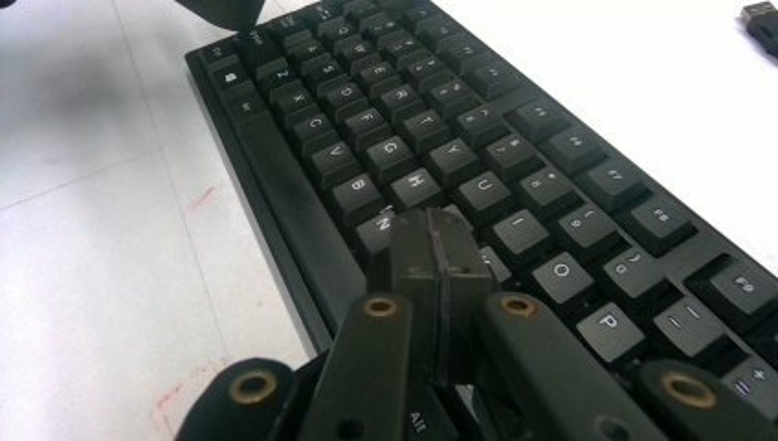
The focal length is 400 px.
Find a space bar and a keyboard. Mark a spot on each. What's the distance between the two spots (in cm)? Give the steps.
Space bar: pixel (331, 271), depth ≈ 12.8 cm
Keyboard: pixel (378, 120), depth ≈ 16.0 cm
Difference in the image plane ≈ 5.8 cm
Depth difference = 16.0 − 12.8 = 3.2 cm
Distance = √(difference in the image plane² + depth difference²) = √(5.8² + 3.2²) = 6.6 cm
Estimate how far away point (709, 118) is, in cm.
18.0
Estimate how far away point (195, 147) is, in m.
0.185
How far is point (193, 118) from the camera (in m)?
0.196
